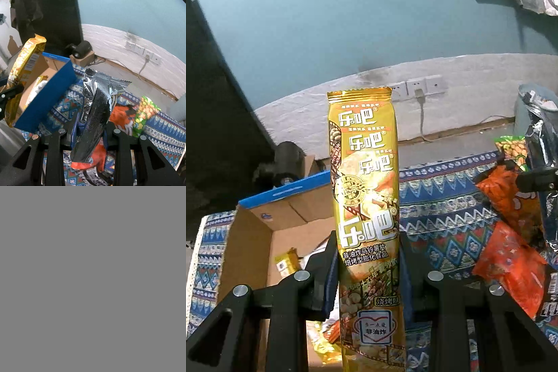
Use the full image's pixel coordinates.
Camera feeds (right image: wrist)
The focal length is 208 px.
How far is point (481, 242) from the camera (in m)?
0.296
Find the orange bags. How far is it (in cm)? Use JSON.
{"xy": [510, 259], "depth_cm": 22.8}
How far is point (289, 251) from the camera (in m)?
0.350
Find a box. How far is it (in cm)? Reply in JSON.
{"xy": [274, 225], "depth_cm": 40.3}
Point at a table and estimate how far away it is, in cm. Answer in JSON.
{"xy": [439, 205], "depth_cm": 35.1}
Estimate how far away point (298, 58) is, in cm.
66.8
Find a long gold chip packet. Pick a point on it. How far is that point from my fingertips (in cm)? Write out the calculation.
Where the fingertips would meet: at (366, 236), depth ≈ 13.1 cm
Long gold chip packet: at (365, 172), depth ≈ 10.9 cm
Ahead = object depth - fingertip depth = 10.9 - 13.1 = -2.2 cm
Right of the fingertips ≈ -0.1 cm
Down from the fingertips ≈ -4.0 cm
Distance = √(ahead² + right² + down²) = √((-2.2)² + (-0.1)² + (-4.0)²) = 4.6 cm
